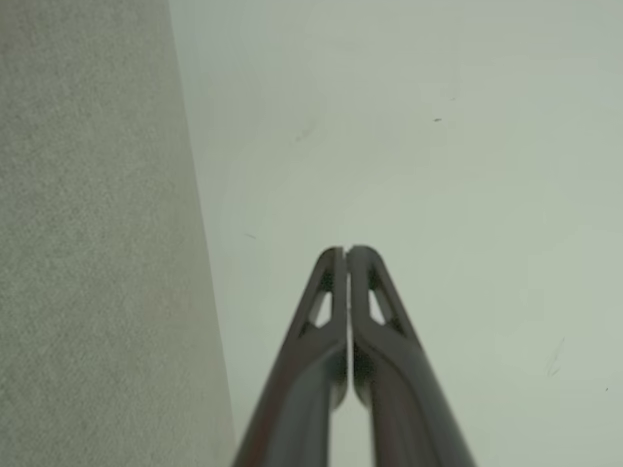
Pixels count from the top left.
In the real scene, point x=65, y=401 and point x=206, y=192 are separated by 18.1 in, point to point.
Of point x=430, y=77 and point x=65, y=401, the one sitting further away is point x=430, y=77.
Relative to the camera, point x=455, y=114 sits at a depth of 22.1 in.
